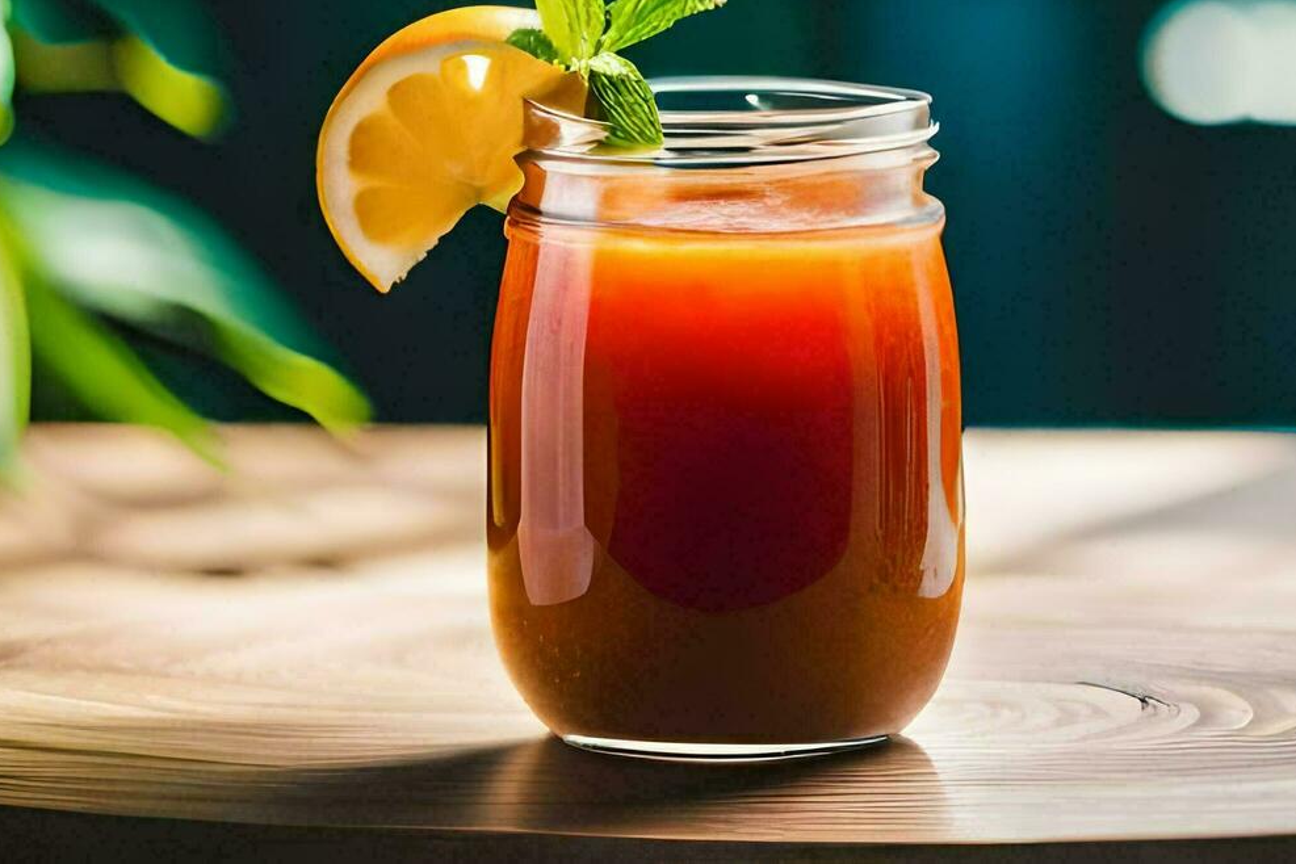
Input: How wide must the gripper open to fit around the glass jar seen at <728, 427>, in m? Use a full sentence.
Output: Side to side, the width of the glass jar seen at <728, 427> is about 0.078 meters.
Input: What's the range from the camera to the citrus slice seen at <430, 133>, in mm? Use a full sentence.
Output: The camera sees the citrus slice seen at <430, 133> at a depth of 590 millimeters.
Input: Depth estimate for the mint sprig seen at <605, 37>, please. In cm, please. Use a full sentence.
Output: The camera is separated from the mint sprig seen at <605, 37> by 57.7 centimeters.
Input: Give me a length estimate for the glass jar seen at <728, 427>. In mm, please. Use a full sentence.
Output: The maximum extent of the glass jar seen at <728, 427> is roughly 113 millimeters.
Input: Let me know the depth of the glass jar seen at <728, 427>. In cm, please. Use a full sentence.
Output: From where the picture was taken, the glass jar seen at <728, 427> is about 55.2 centimeters away.
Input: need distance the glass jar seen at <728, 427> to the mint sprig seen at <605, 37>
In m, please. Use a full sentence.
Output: The glass jar seen at <728, 427> and the mint sprig seen at <605, 37> are 0.073 meters apart.
